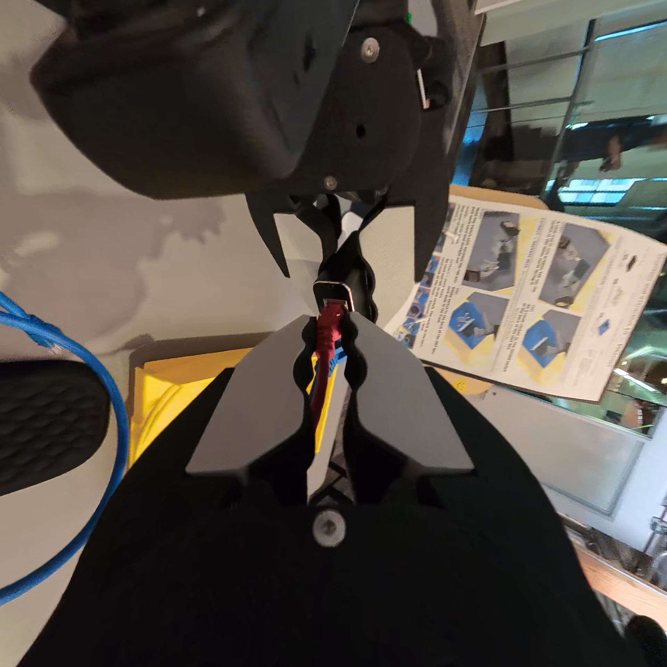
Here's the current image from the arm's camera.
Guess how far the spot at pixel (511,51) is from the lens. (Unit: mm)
approximately 2993 millimetres
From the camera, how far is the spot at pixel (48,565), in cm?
approximately 17.4 centimetres
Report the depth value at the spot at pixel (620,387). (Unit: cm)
approximately 333.5 centimetres
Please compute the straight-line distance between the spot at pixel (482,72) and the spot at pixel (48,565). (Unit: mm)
approximately 4063 millimetres
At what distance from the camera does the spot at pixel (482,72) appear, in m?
approximately 2.737 metres
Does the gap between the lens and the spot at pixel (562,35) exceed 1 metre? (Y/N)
Y
